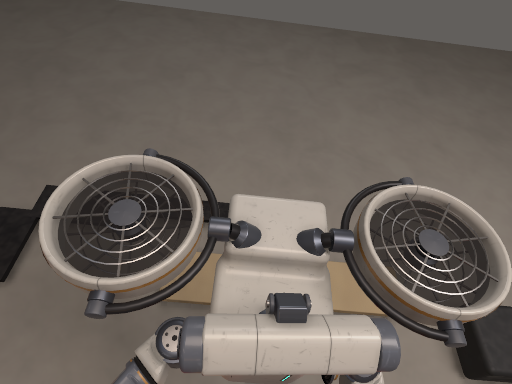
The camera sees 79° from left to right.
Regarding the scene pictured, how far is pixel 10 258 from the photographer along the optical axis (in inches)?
69.14

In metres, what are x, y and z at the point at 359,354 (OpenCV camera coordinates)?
(0.141, 0.221, 0.425)

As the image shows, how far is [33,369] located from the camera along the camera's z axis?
4.933ft

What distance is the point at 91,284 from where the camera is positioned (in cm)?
49.8

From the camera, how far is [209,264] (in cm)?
185.8

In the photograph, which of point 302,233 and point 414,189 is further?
point 414,189

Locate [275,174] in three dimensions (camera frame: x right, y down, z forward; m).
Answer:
(0.150, -0.134, 2.398)

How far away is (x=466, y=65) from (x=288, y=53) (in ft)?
7.091

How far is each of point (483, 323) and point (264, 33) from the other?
3.469 m

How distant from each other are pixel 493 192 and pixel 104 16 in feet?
14.070

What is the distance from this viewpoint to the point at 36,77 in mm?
2803

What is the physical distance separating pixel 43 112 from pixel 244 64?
1892 mm

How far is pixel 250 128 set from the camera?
2681mm

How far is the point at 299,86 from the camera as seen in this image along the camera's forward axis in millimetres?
3124

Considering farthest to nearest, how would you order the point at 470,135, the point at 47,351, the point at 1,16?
the point at 1,16 > the point at 470,135 > the point at 47,351

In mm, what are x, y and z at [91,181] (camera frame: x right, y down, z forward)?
(-340, -22, 645)

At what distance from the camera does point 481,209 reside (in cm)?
239.4

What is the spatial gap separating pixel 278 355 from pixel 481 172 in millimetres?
2936

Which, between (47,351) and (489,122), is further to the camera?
(489,122)

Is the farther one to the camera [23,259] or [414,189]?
[23,259]

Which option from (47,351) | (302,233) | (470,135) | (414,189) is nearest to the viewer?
(302,233)

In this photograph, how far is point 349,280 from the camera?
74.23 inches

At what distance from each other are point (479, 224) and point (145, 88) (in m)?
2.848
